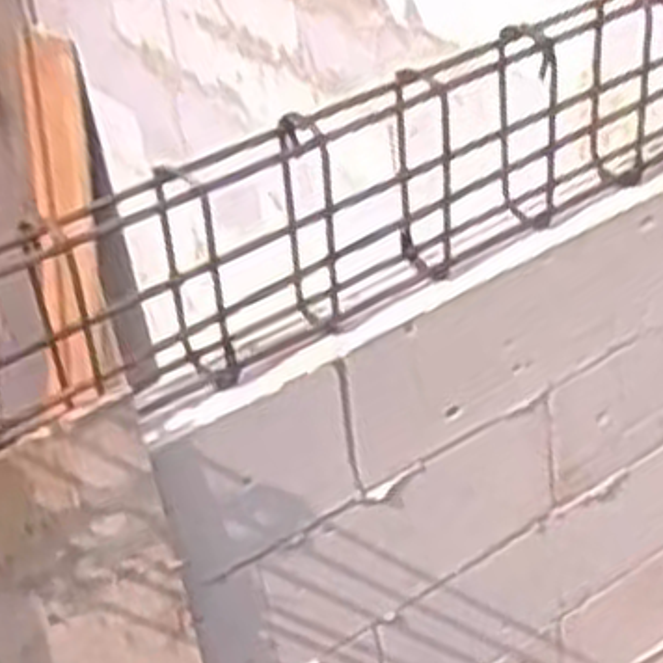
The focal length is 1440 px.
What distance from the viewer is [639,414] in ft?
6.663

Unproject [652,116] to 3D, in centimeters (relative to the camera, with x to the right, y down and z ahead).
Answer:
(42.6, -28.5, 191.0)

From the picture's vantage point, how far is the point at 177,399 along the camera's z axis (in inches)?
62.97

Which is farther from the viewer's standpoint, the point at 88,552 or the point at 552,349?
the point at 552,349

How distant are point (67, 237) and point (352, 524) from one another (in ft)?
1.795

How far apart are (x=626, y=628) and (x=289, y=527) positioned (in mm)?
798

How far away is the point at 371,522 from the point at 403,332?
0.837 ft

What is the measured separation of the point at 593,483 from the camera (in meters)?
2.048

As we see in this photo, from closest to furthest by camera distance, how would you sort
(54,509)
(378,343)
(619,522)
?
(54,509), (378,343), (619,522)

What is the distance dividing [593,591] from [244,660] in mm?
638

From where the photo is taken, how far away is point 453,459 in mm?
1834

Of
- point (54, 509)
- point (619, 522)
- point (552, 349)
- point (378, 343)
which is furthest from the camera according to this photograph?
point (619, 522)

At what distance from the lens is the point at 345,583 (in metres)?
1.821

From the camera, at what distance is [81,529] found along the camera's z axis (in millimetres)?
1533

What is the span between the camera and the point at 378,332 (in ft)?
5.575

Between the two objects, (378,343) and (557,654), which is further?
(557,654)

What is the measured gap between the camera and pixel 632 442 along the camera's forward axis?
2.064 m

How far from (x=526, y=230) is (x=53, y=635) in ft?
2.457

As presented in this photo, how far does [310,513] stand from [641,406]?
563mm

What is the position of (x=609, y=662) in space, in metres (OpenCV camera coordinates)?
(0.449, 0.534, 2.297)

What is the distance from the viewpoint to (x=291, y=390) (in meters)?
1.629

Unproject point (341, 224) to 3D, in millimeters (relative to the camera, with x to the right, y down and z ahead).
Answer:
(12, -121, 1637)
